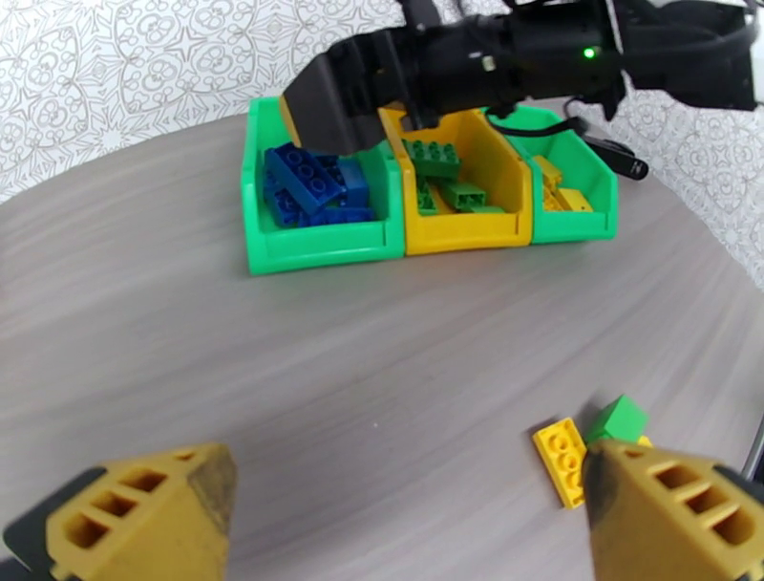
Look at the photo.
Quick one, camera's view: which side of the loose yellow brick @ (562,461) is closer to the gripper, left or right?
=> left
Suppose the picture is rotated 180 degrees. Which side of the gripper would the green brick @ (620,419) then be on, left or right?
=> left
